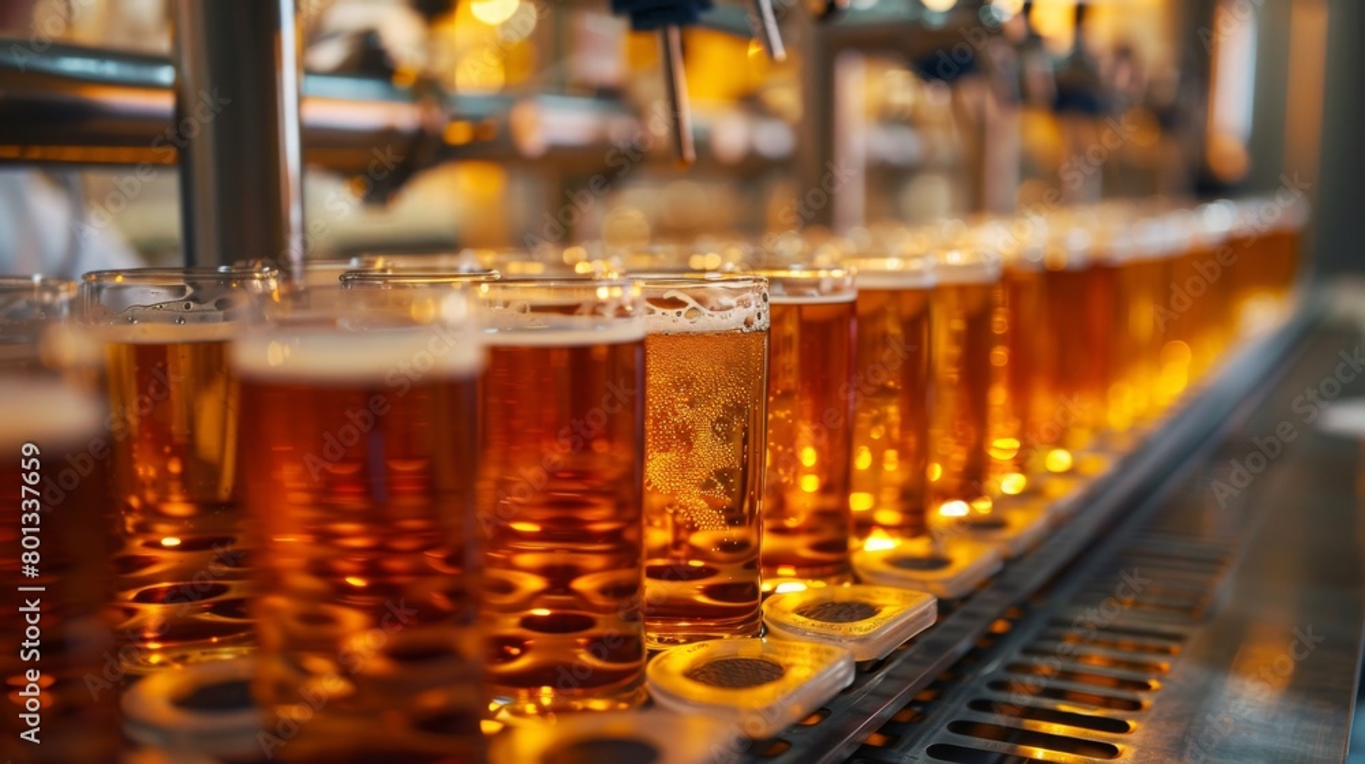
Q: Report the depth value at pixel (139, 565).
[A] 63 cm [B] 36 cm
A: A
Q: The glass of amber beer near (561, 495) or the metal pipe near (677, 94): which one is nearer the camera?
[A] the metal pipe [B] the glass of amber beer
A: B
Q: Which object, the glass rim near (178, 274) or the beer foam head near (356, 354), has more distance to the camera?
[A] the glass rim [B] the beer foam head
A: A
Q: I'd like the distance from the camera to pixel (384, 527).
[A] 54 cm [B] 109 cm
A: A
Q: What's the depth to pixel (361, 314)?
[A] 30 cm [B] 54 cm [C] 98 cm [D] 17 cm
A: B
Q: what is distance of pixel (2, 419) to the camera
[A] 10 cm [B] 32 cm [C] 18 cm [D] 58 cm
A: D
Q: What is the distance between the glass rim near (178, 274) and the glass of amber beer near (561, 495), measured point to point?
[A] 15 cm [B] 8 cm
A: A
